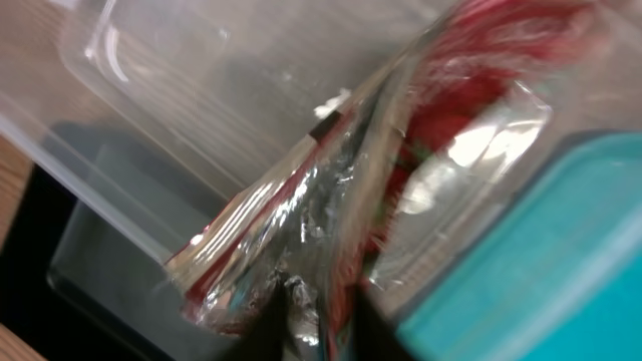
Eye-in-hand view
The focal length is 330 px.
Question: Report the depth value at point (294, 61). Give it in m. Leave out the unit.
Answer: 0.219

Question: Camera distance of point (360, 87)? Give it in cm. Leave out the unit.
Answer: 21.1

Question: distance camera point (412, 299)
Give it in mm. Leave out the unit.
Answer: 228

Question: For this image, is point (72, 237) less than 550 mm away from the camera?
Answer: yes

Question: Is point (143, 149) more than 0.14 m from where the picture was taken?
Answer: yes

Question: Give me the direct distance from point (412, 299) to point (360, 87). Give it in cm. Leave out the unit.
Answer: 15.0

